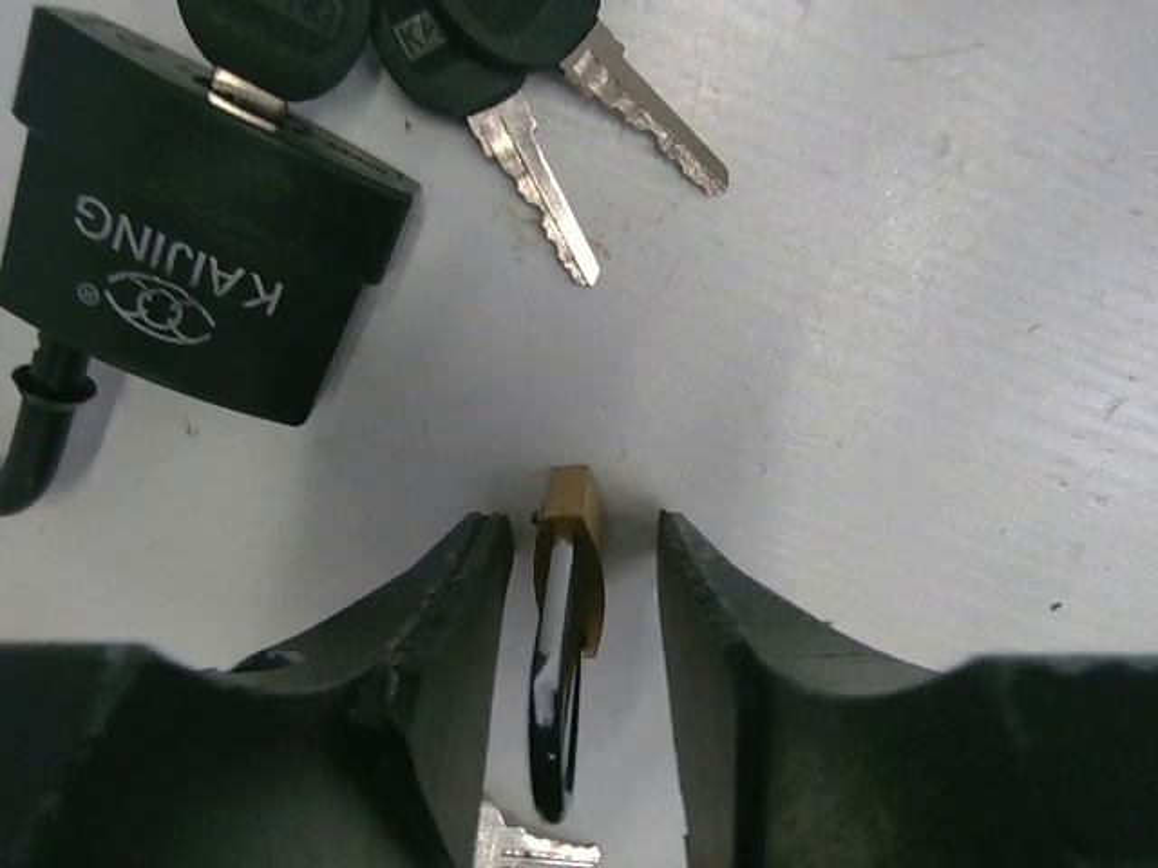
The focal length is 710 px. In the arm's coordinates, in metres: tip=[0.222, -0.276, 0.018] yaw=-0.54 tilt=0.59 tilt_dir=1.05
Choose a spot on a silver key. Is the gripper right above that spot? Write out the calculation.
Silver key: pixel (597, 67)
Going straight down, the gripper lands at: (580, 527)
Gap right in the image ≈ 0.003 m
Gap up in the image ≈ 0.087 m
Image right, in the arm's axes = (cos(yaw), sin(yaw)) = (cos(-0.54), sin(-0.54)) = (0.858, -0.514)
Image up, in the arm's axes = (-sin(yaw), cos(yaw)) = (0.514, 0.858)
Move = gap right × image right + gap up × image up = 0.003 × (0.858, -0.514) + 0.087 × (0.514, 0.858) = (0.047, 0.073) m
Goal = tip + move = (0.222, -0.276) + (0.047, 0.073) = (0.269, -0.203) m
Length of the move = √(0.047² + 0.073²) = 0.087 m
Lined up (within 0.02 m)? 0.087 ≥ 0.02, so no
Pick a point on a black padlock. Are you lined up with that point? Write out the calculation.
Black padlock: pixel (199, 245)
Going straight down, the gripper lands at: (580, 527)
Gap right in the image ≈ -0.058 m
Gap up in the image ≈ 0.058 m
Image right, in the arm's axes = (cos(yaw), sin(yaw)) = (cos(-0.54), sin(-0.54)) = (0.858, -0.514)
Image up, in the arm's axes = (-sin(yaw), cos(yaw)) = (0.514, 0.858)
Move = gap right × image right + gap up × image up = -0.058 × (0.858, -0.514) + 0.058 × (0.514, 0.858) = (-0.020, 0.080) m
Goal = tip + move = (0.222, -0.276) + (-0.020, 0.080) = (0.202, -0.196) m
Length of the move = √((-0.020)² + 0.080²) = 0.082 m
Lined up (within 0.02 m)? 0.082 ≥ 0.02, so no
